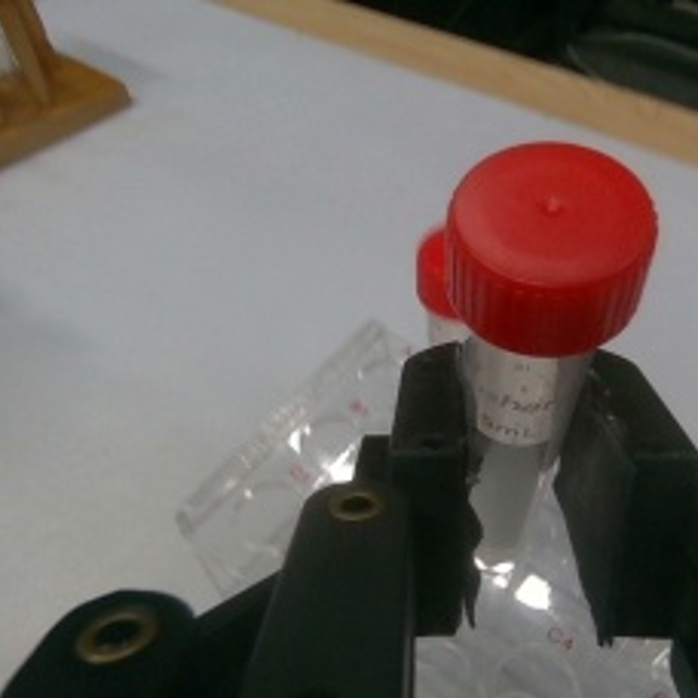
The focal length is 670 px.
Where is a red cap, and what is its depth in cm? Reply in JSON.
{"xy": [552, 221], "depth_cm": 5.4}
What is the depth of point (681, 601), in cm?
7.6
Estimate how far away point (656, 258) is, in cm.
32.6
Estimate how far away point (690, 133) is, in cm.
43.6
